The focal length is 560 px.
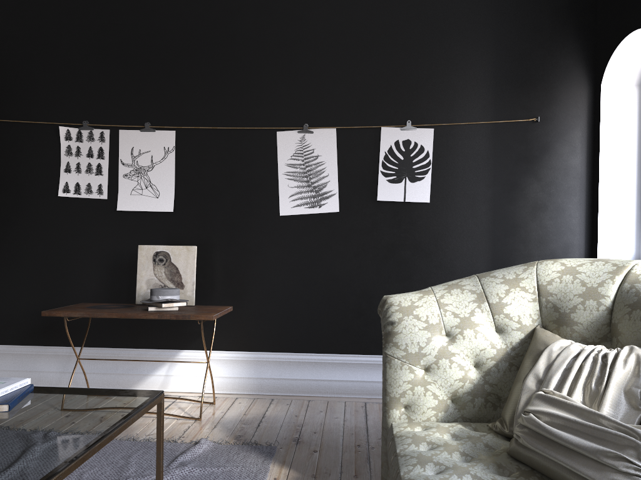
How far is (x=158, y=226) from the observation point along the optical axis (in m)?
4.41

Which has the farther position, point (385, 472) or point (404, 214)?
point (404, 214)

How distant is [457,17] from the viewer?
4250mm

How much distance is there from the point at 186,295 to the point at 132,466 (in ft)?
4.71

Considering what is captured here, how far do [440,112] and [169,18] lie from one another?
2.25 metres

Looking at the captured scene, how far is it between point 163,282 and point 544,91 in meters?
3.20

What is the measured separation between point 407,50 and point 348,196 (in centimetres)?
121

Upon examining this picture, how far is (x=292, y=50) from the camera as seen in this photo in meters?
4.33

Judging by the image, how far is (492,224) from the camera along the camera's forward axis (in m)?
4.25

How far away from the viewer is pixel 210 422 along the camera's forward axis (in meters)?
3.63

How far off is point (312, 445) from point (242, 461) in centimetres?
46

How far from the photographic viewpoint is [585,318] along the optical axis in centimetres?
225

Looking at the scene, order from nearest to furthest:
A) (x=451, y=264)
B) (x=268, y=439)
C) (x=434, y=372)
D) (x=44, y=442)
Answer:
(x=44, y=442), (x=434, y=372), (x=268, y=439), (x=451, y=264)

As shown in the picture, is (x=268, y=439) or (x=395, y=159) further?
(x=395, y=159)

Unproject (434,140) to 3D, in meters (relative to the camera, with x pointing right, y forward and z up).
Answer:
(0.88, 4.27, 0.85)

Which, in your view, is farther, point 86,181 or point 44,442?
point 86,181

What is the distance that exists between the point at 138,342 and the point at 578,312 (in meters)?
3.34

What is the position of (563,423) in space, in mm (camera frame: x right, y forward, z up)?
(756, 1729, -538)

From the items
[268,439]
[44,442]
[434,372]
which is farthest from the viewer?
[268,439]

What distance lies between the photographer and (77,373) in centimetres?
443

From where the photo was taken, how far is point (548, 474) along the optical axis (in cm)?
171

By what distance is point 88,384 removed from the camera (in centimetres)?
406

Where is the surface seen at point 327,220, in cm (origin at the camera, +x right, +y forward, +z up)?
(5, 433, 24)
